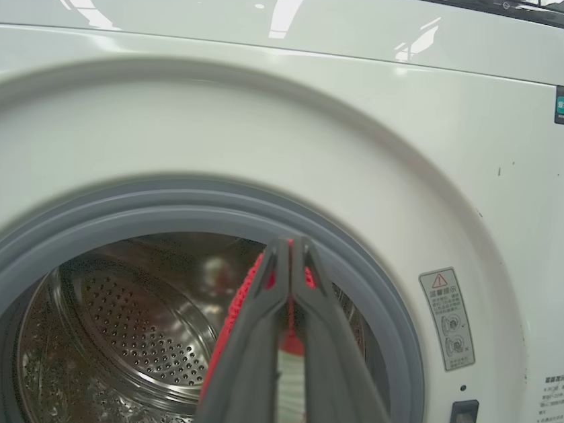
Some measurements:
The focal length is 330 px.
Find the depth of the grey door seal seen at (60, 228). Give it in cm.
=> It's about 17.1cm away.
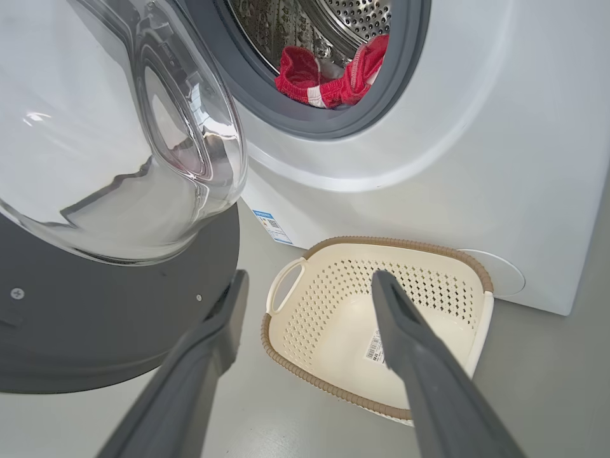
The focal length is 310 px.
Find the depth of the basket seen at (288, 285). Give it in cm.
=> It's about 50.5cm away.
